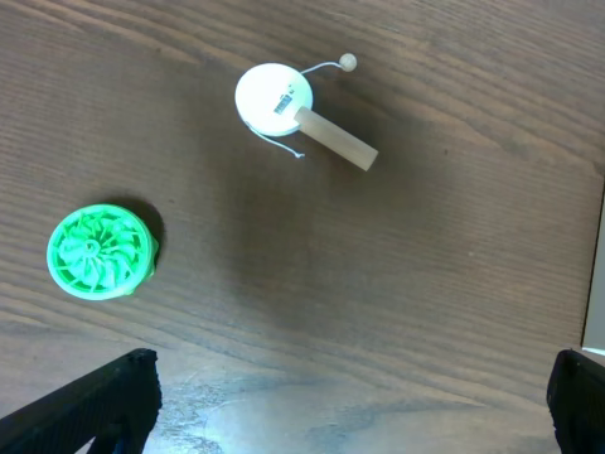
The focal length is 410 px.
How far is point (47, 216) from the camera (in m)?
0.24
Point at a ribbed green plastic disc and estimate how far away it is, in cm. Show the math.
Position in the image: (102, 245)
Edges: (102, 204), (102, 299)
Apparent size = 299 − 204 = 95 px
Actual size ≈ 5.1 cm
Distance from the camera = focal length × actual size ÷ apparent size = 410 × 5.1 ÷ 95 = 22.0 cm
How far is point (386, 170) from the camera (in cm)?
28.2
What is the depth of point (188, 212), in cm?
25.2
